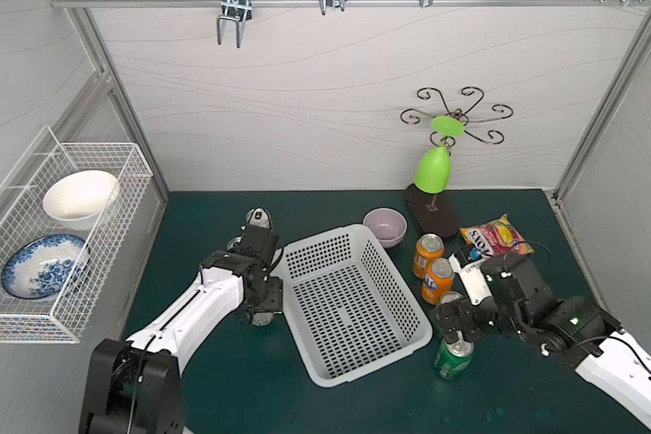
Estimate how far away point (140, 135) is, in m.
1.078
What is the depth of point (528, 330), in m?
0.540
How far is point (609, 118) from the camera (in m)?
1.060
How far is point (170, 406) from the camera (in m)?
0.447
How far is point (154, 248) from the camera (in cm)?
112.3
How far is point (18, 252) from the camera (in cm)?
63.8
